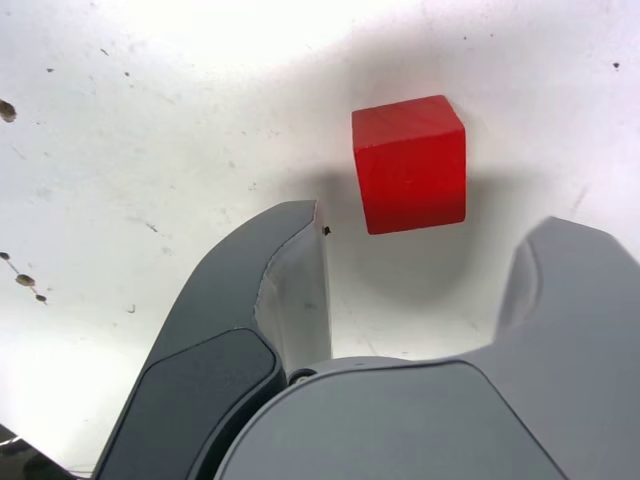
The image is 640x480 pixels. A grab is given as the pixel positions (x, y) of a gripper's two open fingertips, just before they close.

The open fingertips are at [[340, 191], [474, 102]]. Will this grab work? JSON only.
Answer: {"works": true}

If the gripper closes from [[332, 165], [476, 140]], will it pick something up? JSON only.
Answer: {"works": true}

